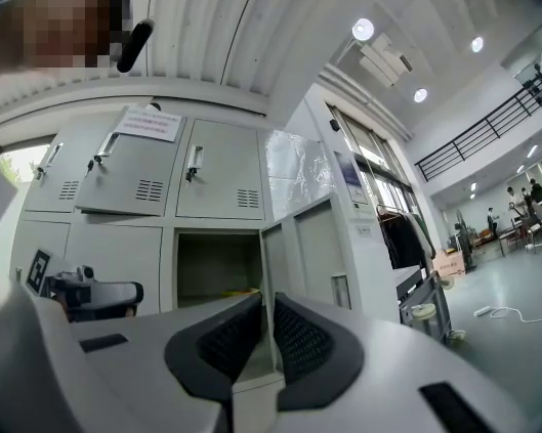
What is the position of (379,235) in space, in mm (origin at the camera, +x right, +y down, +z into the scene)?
(1195, 212, 1492)

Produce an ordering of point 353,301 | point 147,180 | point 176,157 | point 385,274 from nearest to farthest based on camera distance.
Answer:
point 353,301, point 147,180, point 176,157, point 385,274

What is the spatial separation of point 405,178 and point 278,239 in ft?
17.054

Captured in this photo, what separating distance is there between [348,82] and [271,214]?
434.0 cm

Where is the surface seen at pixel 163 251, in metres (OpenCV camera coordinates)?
(-0.272, 0.087, 0.341)

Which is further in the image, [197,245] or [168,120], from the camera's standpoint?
[197,245]

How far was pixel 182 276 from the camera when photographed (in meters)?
0.647

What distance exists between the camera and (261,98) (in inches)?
53.76

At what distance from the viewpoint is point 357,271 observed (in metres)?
0.238

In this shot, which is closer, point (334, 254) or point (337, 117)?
point (334, 254)

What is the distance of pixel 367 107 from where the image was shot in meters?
3.312

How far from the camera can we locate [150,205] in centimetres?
36.0

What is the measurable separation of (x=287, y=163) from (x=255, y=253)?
0.451 meters

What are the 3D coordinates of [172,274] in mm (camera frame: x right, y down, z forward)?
(-243, 144, 332)

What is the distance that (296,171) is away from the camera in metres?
0.733

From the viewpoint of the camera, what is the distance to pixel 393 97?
2.890 m

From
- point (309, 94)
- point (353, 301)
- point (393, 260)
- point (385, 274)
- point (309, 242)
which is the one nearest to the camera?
point (353, 301)

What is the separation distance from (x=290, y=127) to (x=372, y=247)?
1487mm

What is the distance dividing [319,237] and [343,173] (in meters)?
1.563

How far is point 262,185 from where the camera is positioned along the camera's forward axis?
0.537 m

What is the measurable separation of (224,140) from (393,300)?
966 millimetres

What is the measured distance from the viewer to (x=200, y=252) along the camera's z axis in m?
0.723

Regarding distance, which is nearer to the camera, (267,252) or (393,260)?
(267,252)
